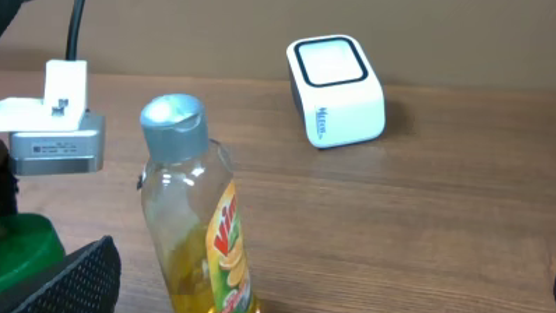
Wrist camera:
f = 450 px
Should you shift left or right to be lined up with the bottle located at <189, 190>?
Left
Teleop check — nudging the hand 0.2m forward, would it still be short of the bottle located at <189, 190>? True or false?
False
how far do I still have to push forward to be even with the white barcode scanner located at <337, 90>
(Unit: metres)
~0.371m
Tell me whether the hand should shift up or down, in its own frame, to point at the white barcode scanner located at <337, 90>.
Down
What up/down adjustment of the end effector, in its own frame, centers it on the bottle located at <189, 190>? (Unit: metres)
Down 0.065m
